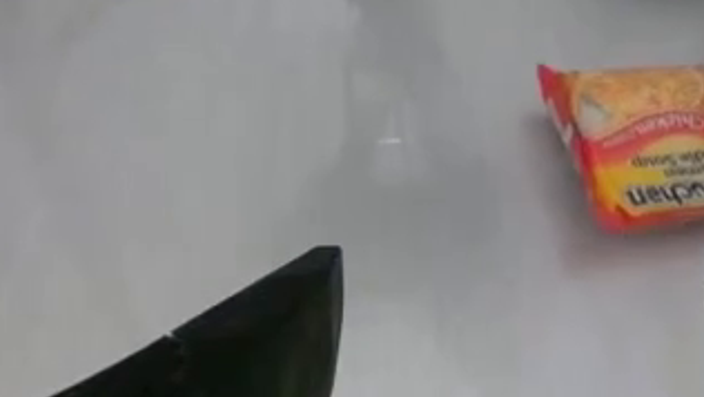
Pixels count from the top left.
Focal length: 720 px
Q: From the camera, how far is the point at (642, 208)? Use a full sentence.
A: Looking through the camera, the point at (642, 208) is about 0.36 m away.
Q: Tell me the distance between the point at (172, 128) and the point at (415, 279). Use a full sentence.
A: The direct distance between the point at (172, 128) and the point at (415, 279) works out to 0.17 m.
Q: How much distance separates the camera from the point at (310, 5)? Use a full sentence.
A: Looking through the camera, the point at (310, 5) is about 0.50 m away.
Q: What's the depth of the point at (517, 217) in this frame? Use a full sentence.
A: In camera coordinates, the point at (517, 217) has a depth of 0.40 m.
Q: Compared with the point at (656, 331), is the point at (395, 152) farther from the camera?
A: Yes
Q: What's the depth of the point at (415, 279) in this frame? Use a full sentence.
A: The range from the camera to the point at (415, 279) is 0.37 m.
